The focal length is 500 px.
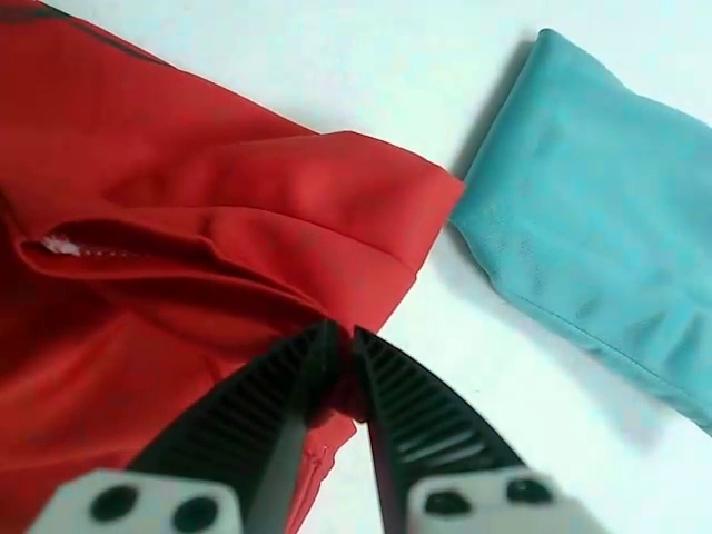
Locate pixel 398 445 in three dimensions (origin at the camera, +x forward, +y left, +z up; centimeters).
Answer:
(8.9, -0.6, -3.2)

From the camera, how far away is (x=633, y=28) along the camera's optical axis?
0.262 metres

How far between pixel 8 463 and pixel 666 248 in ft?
0.880

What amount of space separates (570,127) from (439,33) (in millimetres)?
73

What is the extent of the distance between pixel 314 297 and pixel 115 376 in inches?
2.77

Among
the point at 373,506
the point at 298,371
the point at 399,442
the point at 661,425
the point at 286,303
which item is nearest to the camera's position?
the point at 399,442

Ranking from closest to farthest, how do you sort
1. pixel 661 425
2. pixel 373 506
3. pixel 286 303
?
1. pixel 286 303
2. pixel 373 506
3. pixel 661 425

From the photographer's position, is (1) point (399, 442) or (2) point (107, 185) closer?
(1) point (399, 442)

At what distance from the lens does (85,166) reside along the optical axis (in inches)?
6.84

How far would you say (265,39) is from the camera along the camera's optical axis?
211mm

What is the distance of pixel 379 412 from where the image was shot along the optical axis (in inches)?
3.89

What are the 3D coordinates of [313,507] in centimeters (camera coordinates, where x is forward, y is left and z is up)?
(19.8, 2.1, -9.5)

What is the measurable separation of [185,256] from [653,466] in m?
0.232

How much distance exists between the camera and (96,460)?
15.9 cm

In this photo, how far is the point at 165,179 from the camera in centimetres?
17.7

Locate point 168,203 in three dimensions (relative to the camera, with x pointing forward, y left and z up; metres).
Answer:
(0.175, 0.069, 0.022)

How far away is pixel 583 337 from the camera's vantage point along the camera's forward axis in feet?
0.706

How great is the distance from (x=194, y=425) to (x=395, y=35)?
195mm

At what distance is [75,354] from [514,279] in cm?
16.6

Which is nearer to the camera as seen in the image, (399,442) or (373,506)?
(399,442)

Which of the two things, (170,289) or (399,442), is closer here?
(399,442)

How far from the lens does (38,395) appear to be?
0.523 ft

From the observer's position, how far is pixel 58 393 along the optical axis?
0.529 ft
